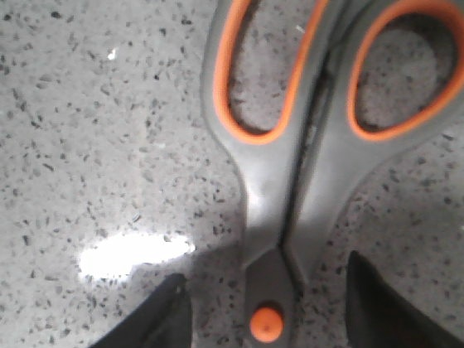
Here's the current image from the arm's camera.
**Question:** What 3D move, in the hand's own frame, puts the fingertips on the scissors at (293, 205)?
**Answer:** 0.006 m to the right, 0.023 m up, 0.016 m forward.

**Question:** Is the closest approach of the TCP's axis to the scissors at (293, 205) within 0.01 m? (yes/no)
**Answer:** No.

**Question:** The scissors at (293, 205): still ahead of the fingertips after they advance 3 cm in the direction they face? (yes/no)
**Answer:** No.

